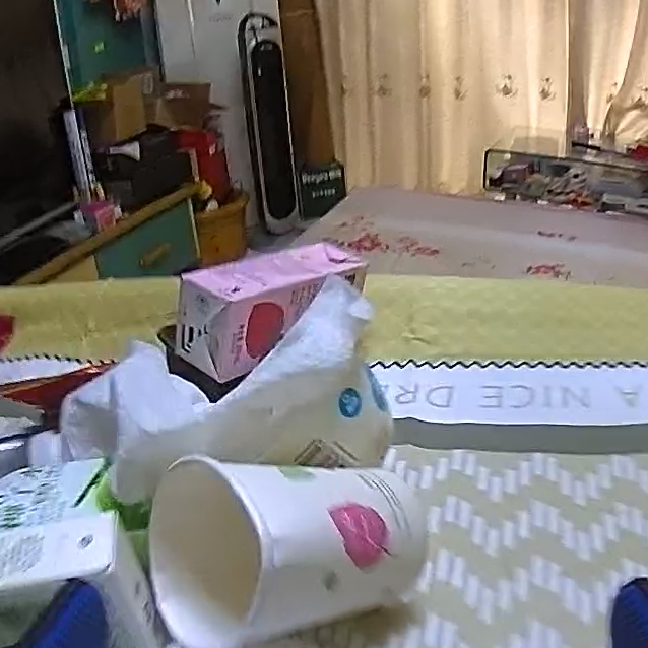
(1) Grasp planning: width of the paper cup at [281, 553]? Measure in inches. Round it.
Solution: 2 inches
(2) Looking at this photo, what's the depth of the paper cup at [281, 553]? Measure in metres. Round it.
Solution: 0.18 metres
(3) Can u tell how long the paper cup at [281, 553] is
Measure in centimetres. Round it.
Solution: 10 centimetres
